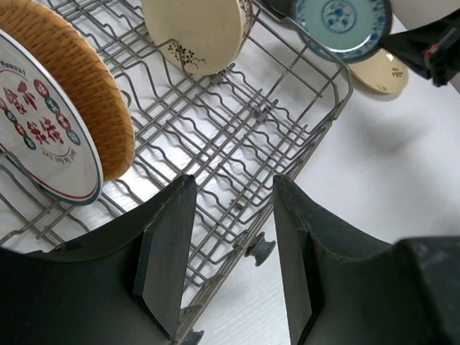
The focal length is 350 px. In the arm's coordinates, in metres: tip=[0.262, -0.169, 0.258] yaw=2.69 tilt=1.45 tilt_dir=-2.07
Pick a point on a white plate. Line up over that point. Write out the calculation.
White plate: at (189, 0)
Spot straight below the gripper: (158, 278)
Error right in the image: about -0.012 m (measured parallel to the ground, though from here the point appears right of the landing spot)
Error up in the image: about 0.303 m
Image right, in the arm's axes = (cos(yaw), sin(yaw)) = (cos(2.69), sin(2.69)) = (-0.900, 0.436)
Image up, in the arm's axes = (-sin(yaw), cos(yaw)) = (-0.436, -0.900)
Move = error right * image right + error up * image up = -0.012 * (-0.900, 0.436) + 0.303 * (-0.436, -0.900) = (-0.121, -0.278) m
New position = tip + move = (0.262, -0.169) + (-0.121, -0.278) = (0.141, -0.447) m
Distance to move = sqrt((-0.121)^2 + (-0.278)^2) = 0.303 m
Lined up before moving (within 0.02 m)? 0.303 >= 0.02, so no
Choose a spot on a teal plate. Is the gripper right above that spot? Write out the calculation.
Teal plate: at (343, 5)
Spot straight below the gripper: (158, 278)
Error right in the image: about 0.203 m
Error up in the image: about 0.364 m
Image right, in the arm's axes = (cos(yaw), sin(yaw)) = (cos(2.69), sin(2.69)) = (-0.900, 0.436)
Image up, in the arm's axes = (-sin(yaw), cos(yaw)) = (-0.436, -0.900)
Move = error right * image right + error up * image up = 0.203 * (-0.900, 0.436) + 0.364 * (-0.436, -0.900) = (-0.341, -0.239) m
New position = tip + move = (0.262, -0.169) + (-0.341, -0.239) = (-0.079, -0.408) m
Distance to move = sqrt((-0.341)^2 + (-0.239)^2) = 0.416 m
Lined up (within 0.02 m)? 0.416 >= 0.02, so no
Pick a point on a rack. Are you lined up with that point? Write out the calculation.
Rack: at (232, 128)
Spot straight below the gripper: (158, 278)
Error right in the image: about 0.074 m
Error up in the image: about 0.195 m
Image right, in the arm's axes = (cos(yaw), sin(yaw)) = (cos(2.69), sin(2.69)) = (-0.900, 0.436)
Image up, in the arm's axes = (-sin(yaw), cos(yaw)) = (-0.436, -0.900)
Move = error right * image right + error up * image up = 0.074 * (-0.900, 0.436) + 0.195 * (-0.436, -0.900) = (-0.152, -0.143) m
New position = tip + move = (0.262, -0.169) + (-0.152, -0.143) = (0.110, -0.312) m
Distance to move = sqrt((-0.152)^2 + (-0.143)^2) = 0.209 m
Lined up (within 0.02 m)? 0.209 >= 0.02, so no
